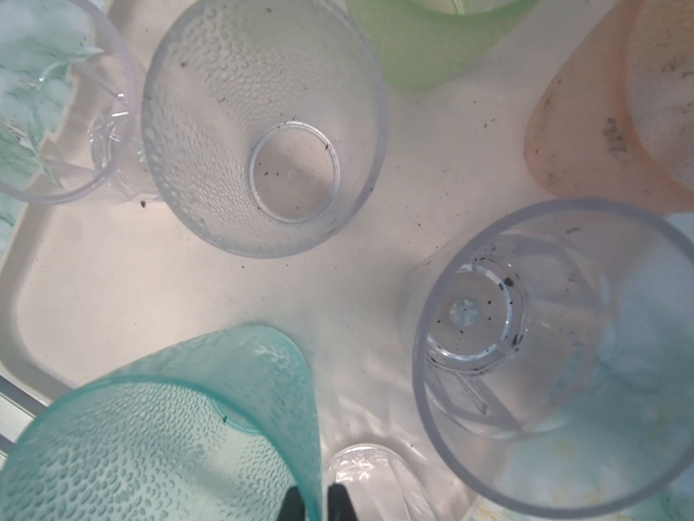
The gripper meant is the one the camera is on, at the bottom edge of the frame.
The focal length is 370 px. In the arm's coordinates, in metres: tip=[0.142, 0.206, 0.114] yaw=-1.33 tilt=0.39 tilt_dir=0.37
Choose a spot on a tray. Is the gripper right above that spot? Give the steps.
Tray: at (109, 286)
Going straight down, the gripper lands at: (319, 377)
Offset right in the image ≈ -0.112 m
Offset up in the image ≈ 0.045 m
Image right, in the arm's axes = (cos(yaw), sin(yaw)) = (cos(-1.33), sin(-1.33)) = (0.238, -0.971)
Image up, in the arm's axes = (-sin(yaw), cos(yaw)) = (0.971, 0.238)
Move = offset right * image right + offset up * image up = -0.112 * (0.238, -0.971) + 0.045 * (0.971, 0.238) = (0.017, 0.119) m
New position = tip + move = (0.142, 0.206) + (0.017, 0.119) = (0.159, 0.325) m
Distance to move = sqrt(0.017^2 + 0.119^2) = 0.120 m
Lined up (within 0.02 m)? 0.120 >= 0.02, so no
